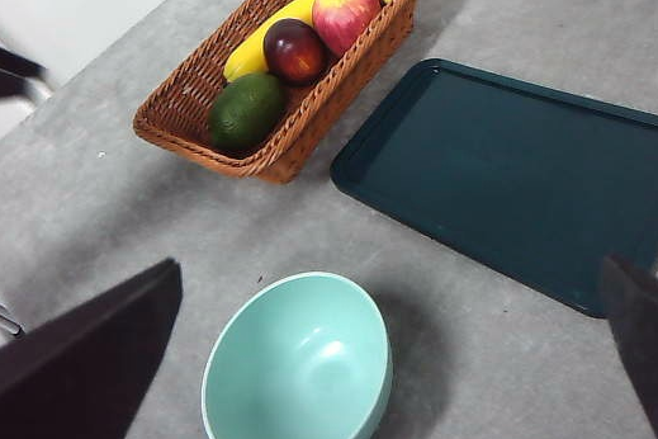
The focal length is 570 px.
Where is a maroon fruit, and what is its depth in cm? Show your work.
Location: (294, 48)
Edge pixels: (274, 73), (316, 31)
Apparent span = sqrt((316 - 274)^2 + (73 - 31)^2) = 59 px
Physical span: about 5.8 cm
Distance from the camera = focal length * physical span / apparent span = 570 * 5.8 / 59 = 56.0 cm
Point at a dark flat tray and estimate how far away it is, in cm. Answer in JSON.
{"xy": [520, 179], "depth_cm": 43.6}
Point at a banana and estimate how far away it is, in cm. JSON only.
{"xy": [247, 55], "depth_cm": 57.8}
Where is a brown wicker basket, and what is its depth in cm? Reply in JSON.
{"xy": [179, 95], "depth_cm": 57.9}
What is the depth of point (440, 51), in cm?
56.7
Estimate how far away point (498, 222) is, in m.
0.418
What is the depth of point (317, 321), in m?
0.391
